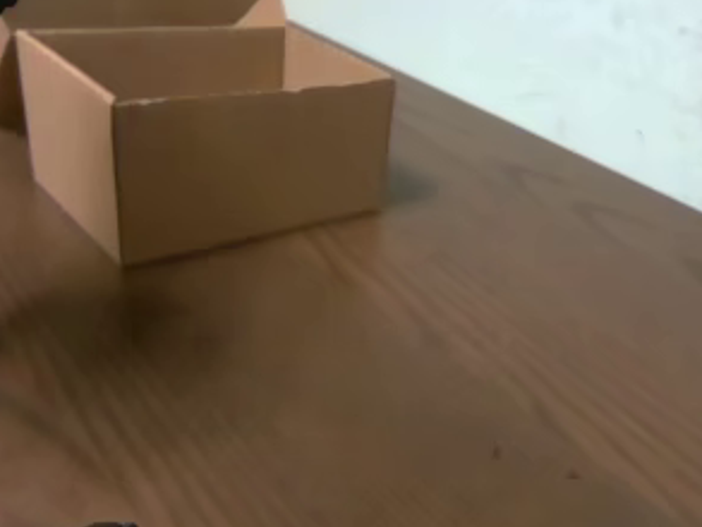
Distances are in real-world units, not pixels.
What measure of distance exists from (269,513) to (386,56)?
0.71 meters

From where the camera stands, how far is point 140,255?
0.49 m

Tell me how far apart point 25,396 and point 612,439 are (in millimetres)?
275

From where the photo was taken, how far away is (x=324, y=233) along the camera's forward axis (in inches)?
21.47

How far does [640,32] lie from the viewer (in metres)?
0.66

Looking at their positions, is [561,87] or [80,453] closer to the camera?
[80,453]

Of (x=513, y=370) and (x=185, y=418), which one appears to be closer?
(x=185, y=418)

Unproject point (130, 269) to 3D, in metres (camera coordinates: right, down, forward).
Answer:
(-0.123, 0.004, 0.483)

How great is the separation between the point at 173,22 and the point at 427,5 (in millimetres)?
335

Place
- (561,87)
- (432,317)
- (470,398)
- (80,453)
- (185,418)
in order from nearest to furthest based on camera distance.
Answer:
(80,453) → (185,418) → (470,398) → (432,317) → (561,87)

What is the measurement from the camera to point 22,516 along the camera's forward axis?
31.9cm

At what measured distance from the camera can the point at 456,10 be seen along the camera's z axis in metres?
0.83

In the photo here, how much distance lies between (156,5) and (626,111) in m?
0.59

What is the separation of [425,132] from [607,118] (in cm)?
17.3

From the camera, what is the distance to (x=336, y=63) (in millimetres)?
579

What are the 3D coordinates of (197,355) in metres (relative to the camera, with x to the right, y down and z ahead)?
(-0.075, 0.047, 0.415)

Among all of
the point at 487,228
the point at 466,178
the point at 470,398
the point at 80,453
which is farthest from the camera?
the point at 466,178

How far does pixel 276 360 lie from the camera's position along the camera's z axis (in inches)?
16.32

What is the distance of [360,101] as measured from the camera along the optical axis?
1.718ft

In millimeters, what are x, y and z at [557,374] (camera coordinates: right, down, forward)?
(115, 62, 419)

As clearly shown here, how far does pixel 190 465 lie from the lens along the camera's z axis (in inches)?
13.61

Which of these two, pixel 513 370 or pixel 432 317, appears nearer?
pixel 513 370

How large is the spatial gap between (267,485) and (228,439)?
3.3cm
